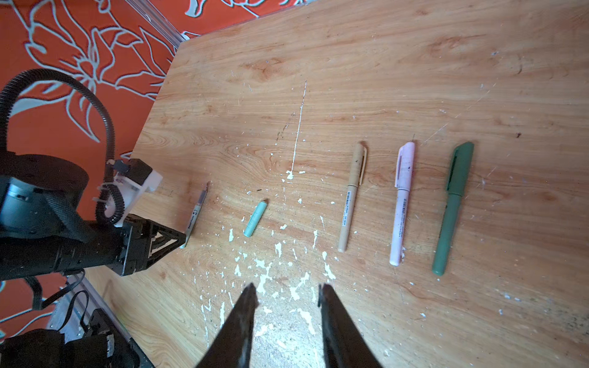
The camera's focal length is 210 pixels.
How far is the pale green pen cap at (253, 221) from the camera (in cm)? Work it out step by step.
True span ≈ 6.1 cm
Edges: (246, 236), (264, 200)
Apparent span = √((264 − 246)² + (236 − 200)²) = 40 px
Distance = focal length × true span / apparent span = 210 × 6.1 / 40 = 32.0 cm
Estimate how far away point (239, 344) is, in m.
0.07
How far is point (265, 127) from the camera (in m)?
0.39
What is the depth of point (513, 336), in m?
0.18
